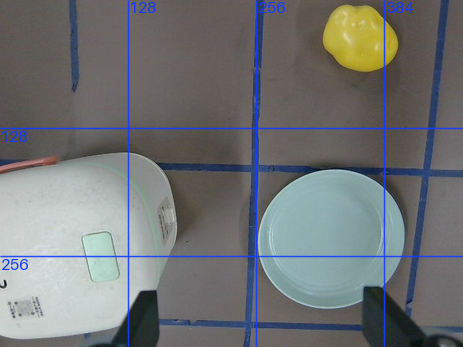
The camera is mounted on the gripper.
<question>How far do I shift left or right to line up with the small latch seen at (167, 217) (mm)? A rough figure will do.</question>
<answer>90 to the left</answer>
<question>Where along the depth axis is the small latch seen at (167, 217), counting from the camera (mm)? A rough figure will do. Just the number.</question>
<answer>400</answer>
